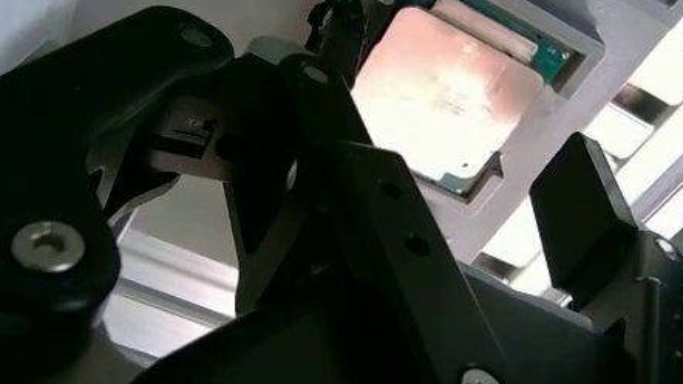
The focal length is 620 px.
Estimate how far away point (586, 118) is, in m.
0.179
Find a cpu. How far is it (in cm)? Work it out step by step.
Position in the image: (444, 96)
Endpoints: (371, 51), (504, 141)
Apparent span = sqrt((504 - 371)^2 + (141 - 51)^2) = 161 px
Actual span: about 4.4 cm
Distance from the camera = focal length * actual span / apparent span = 620 * 4.4 / 161 = 16.9 cm
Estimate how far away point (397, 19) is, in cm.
14.6
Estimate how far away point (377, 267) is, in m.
0.077
